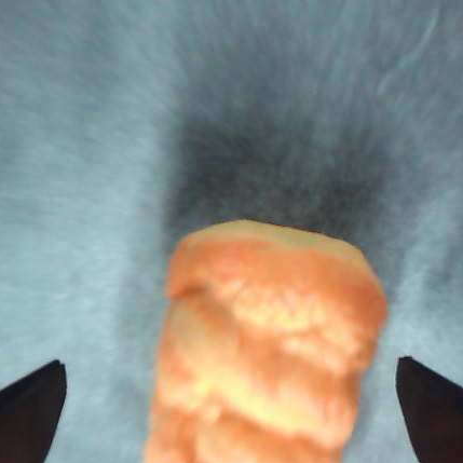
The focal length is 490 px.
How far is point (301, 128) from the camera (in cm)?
14.0
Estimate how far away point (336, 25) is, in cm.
13.1
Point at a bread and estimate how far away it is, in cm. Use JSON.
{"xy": [260, 367], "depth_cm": 10.4}
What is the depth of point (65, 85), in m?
0.15
